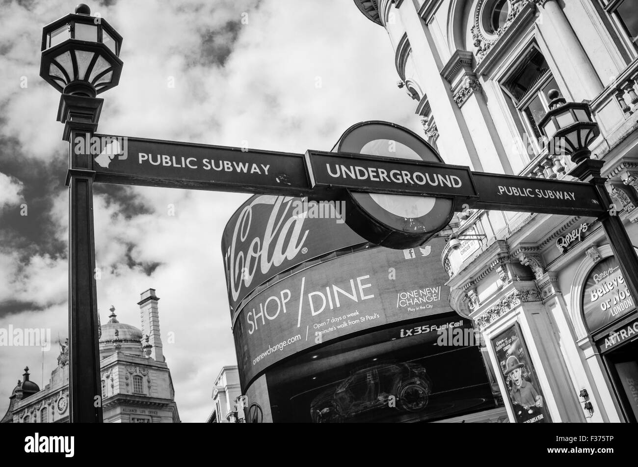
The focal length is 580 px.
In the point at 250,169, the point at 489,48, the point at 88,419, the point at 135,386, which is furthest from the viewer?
the point at 135,386

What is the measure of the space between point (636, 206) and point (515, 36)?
580cm

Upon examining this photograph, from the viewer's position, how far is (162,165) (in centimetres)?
411

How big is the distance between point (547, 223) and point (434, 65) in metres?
6.55

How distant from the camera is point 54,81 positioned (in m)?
4.17

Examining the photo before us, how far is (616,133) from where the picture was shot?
33.4ft

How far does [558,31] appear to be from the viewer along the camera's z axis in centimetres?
1245

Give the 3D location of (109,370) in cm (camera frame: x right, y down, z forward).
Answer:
(-2358, 1537, 6512)

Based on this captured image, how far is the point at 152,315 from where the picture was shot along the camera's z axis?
251 ft

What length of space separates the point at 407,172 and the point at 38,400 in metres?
80.7

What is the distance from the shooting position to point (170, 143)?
4.23 metres

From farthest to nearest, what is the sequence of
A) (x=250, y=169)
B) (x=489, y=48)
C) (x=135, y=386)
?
(x=135, y=386)
(x=489, y=48)
(x=250, y=169)

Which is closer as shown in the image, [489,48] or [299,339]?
[489,48]

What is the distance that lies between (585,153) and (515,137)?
8.15m

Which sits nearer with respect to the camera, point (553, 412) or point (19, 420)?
point (553, 412)

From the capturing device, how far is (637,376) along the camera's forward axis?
1120 centimetres

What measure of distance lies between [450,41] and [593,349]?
30.3 feet

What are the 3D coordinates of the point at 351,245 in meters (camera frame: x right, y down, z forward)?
(1.75, 0.64, 31.47)

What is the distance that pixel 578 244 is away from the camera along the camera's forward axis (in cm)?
1190

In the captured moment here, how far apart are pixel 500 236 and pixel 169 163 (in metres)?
10.8

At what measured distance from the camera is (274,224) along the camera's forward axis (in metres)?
33.9

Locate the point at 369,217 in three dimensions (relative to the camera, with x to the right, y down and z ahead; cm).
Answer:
(39, -12, 439)

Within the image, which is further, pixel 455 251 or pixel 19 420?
pixel 19 420
